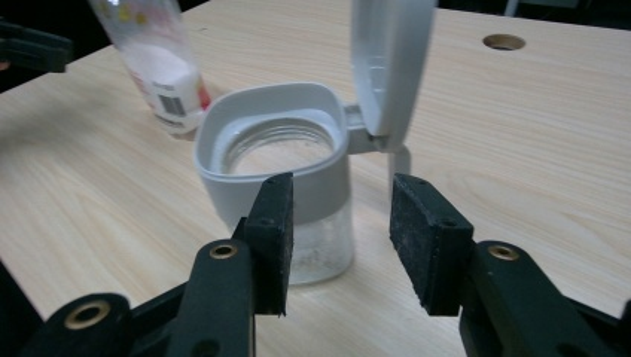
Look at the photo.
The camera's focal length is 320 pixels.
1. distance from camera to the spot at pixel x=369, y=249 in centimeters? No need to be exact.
Roughly 22 centimetres.
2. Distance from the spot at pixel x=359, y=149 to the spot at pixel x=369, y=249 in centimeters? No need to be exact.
Roughly 9 centimetres.
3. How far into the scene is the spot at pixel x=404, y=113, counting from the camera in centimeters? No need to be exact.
Roughly 12 centimetres.
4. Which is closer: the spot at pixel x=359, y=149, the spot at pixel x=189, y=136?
The spot at pixel x=359, y=149.
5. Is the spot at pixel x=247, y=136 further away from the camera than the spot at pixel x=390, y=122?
Yes.
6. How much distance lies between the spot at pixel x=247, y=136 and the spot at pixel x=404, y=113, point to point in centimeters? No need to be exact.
Roughly 10 centimetres.
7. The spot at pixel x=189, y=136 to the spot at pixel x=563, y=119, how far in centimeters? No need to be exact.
Roughly 36 centimetres.
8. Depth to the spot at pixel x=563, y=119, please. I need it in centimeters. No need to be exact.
Roughly 30 centimetres.
